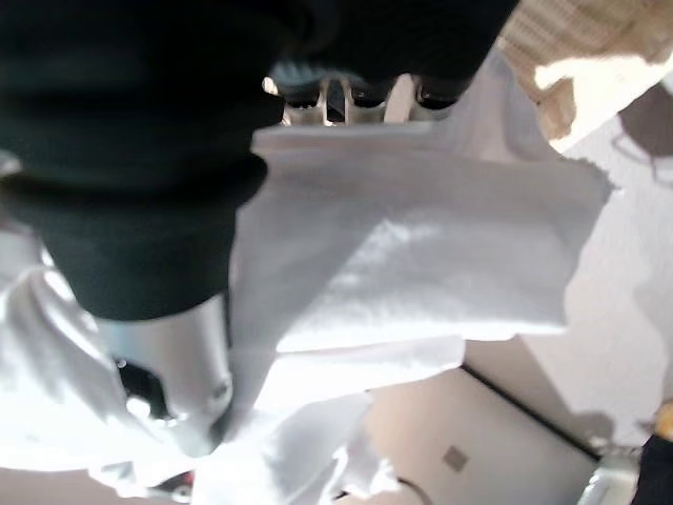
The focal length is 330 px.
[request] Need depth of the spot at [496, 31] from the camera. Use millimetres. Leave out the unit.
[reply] 91
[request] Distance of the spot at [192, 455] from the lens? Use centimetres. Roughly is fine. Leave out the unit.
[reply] 10
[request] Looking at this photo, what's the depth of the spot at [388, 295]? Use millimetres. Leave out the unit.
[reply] 96
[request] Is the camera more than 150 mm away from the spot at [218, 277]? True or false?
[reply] False.
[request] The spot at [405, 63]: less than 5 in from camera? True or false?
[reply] True.
